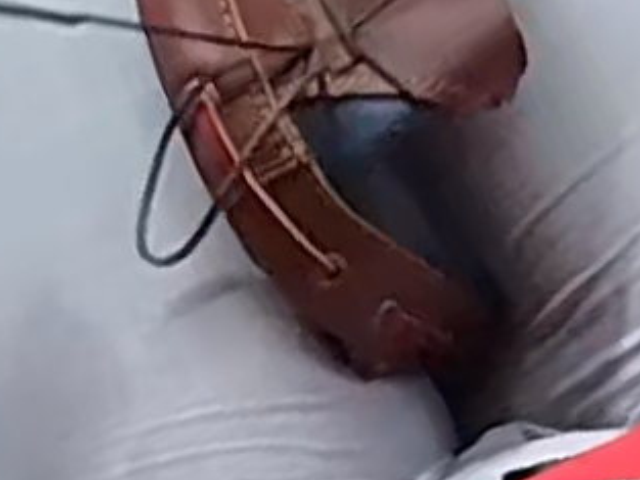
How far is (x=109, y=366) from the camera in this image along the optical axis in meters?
0.320

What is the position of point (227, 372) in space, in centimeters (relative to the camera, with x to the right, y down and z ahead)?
(-2.2, 3.1, 32.7)

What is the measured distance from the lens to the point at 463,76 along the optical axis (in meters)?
0.299

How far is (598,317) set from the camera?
352 millimetres

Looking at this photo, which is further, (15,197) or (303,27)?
(15,197)

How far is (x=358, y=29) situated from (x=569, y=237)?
0.092m

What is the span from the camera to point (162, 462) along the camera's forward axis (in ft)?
1.035

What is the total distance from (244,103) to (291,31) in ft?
0.064

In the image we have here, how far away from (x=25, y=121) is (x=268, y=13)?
0.229ft

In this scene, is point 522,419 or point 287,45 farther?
point 522,419

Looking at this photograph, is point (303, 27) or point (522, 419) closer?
point (303, 27)

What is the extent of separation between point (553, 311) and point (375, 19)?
4.07 inches

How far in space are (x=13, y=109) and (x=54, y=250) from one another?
36 mm

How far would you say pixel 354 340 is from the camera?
0.339m

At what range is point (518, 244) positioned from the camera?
0.360 m

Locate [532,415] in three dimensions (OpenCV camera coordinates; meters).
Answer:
(0.057, 0.047, 0.371)

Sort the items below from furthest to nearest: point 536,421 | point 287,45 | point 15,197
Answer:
point 536,421, point 15,197, point 287,45

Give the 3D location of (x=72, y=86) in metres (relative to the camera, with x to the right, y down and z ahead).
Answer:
(-0.059, -0.037, 0.329)

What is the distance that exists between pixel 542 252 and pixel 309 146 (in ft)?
0.286

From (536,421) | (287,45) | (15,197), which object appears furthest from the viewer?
(536,421)

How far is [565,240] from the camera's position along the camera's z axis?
35.4 cm

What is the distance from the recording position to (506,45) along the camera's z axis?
0.304 meters

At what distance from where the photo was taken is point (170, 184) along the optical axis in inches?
12.24
